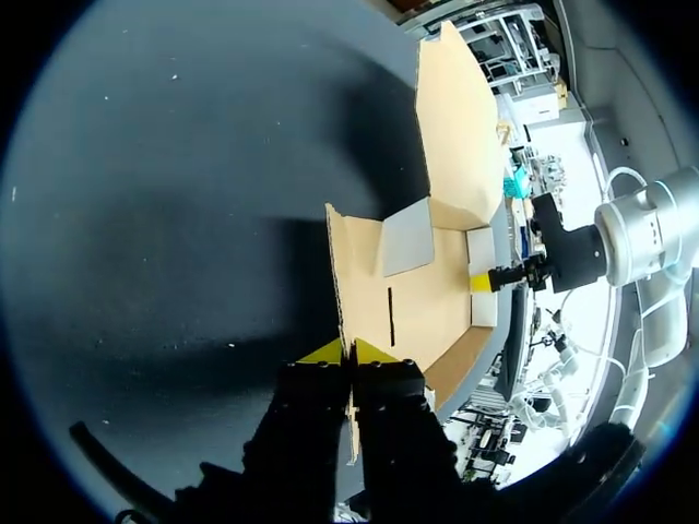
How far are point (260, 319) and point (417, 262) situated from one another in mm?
89

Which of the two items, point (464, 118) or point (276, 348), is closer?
point (276, 348)

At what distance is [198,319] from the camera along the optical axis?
0.260 feet

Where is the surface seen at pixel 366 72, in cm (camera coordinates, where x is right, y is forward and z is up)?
(1.5, 17.2, 17.9)

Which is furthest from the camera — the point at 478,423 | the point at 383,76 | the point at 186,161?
the point at 478,423

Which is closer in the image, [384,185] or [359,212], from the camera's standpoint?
[359,212]

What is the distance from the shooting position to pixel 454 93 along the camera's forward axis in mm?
121

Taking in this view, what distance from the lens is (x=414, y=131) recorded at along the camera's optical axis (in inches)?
8.48

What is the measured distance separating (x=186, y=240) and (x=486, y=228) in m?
0.310

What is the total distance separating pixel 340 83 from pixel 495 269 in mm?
271

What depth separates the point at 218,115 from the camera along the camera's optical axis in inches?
3.41

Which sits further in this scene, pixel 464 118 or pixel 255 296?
pixel 464 118

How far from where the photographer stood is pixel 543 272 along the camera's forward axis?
0.663 ft

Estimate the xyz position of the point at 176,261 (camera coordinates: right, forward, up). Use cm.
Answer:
(-7.2, 7.5, -0.2)

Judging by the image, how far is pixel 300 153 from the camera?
12.0 cm

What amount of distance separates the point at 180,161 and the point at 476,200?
23.5 cm

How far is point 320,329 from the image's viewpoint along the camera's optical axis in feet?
0.399

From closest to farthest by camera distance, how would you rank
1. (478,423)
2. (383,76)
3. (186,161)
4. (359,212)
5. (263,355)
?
(186,161) → (263,355) → (359,212) → (383,76) → (478,423)

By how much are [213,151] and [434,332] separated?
223mm

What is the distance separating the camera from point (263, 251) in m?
0.104

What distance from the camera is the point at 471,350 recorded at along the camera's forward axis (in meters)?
0.220

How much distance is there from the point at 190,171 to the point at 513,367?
1.477 metres

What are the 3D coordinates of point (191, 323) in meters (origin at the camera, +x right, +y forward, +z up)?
(-0.067, 0.077, -0.028)
